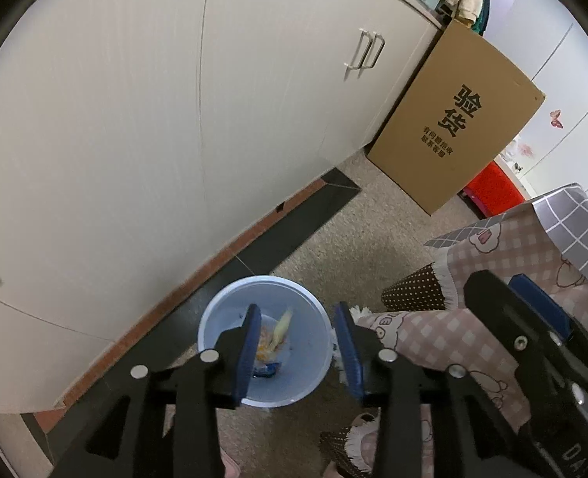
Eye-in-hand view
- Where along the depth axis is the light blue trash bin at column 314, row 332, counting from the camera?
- The depth of the light blue trash bin at column 314, row 332 is 0.471 m.
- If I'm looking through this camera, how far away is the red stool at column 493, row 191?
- From the viewpoint of this photo, the red stool at column 493, row 191 is 0.993 m away.
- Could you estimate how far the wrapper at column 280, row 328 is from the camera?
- The range from the camera to the wrapper at column 280, row 328 is 0.586 m.
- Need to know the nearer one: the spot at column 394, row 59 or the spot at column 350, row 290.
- Comparing the spot at column 394, row 59 with the spot at column 350, row 290, the nearer to the camera is the spot at column 394, row 59.
